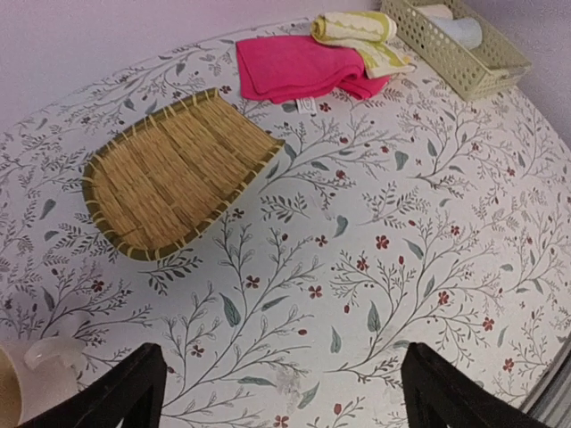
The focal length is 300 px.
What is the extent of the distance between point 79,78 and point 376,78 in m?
0.47

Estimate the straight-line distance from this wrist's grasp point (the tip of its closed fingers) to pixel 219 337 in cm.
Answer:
19.4

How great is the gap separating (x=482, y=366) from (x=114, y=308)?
403mm

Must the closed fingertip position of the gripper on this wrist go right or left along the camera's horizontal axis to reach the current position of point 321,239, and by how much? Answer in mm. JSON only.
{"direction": "right", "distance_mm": 40}

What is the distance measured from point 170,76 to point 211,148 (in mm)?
176

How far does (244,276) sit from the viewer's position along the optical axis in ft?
0.96

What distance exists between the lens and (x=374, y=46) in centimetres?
42.7

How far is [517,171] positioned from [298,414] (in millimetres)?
468

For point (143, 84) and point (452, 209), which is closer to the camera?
point (452, 209)

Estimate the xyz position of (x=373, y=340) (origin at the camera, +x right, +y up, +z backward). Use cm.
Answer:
(9.0, -12.9, -27.3)

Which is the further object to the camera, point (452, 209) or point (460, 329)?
point (452, 209)

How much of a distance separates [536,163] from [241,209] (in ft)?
1.65

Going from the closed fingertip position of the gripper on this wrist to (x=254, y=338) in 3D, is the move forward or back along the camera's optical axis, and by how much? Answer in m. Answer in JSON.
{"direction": "forward", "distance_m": 0.174}

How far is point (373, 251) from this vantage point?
0.31 meters

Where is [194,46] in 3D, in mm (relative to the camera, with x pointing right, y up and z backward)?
(-147, 273, -446)

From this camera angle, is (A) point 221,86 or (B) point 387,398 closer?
(B) point 387,398

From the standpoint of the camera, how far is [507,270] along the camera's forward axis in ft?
1.03

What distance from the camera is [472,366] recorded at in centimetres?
26.1

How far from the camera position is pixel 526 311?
11.41 inches

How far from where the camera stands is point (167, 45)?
1.406ft

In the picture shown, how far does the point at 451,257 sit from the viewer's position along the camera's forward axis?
317 millimetres

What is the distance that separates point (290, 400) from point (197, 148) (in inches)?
11.23

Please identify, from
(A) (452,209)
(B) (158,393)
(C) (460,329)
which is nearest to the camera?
(B) (158,393)

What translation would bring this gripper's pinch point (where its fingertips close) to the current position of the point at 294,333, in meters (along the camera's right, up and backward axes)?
(0.011, -0.066, -0.179)

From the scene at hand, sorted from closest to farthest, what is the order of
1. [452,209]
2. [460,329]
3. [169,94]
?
[460,329], [452,209], [169,94]

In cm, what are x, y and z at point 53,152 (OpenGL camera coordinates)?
(-32.3, 8.0, -34.1)

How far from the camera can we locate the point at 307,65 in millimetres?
401
